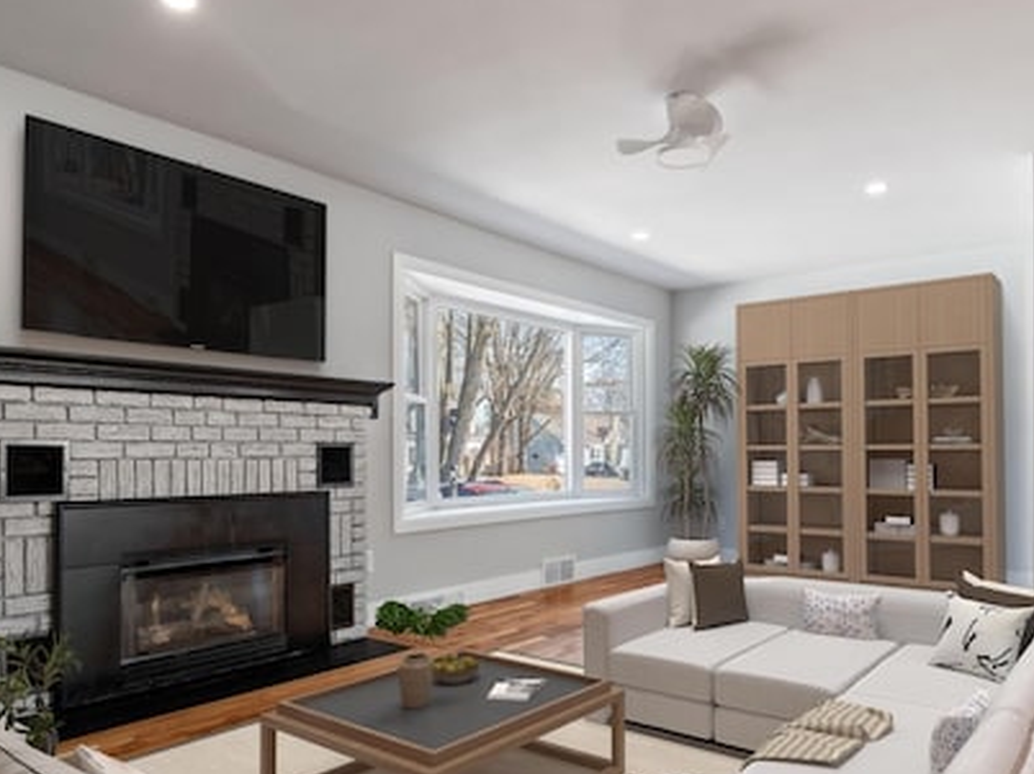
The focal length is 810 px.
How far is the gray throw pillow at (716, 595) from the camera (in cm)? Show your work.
Edge pixels: (719, 561), (719, 627)
True span ≈ 30.1 cm
Span in the image = 627 - 561 = 66 px
Depth = focal length · true span / span in the image = 810 · 30.1 / 66 = 369.4 cm
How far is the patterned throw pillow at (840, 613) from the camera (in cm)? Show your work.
Edge pixels: (800, 610), (878, 616)
True span ≈ 33.8 cm
Span in the image = √((878 - 800)² + (616 - 610)²) = 78 px
Depth = focal length · true span / span in the image = 810 · 33.8 / 78 = 351.0 cm
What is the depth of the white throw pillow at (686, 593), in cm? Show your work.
Edge pixels: (687, 559), (687, 626)
True span ≈ 30.7 cm
Span in the image = 626 - 559 = 67 px
Depth = focal length · true span / span in the image = 810 · 30.7 / 67 = 371.1 cm
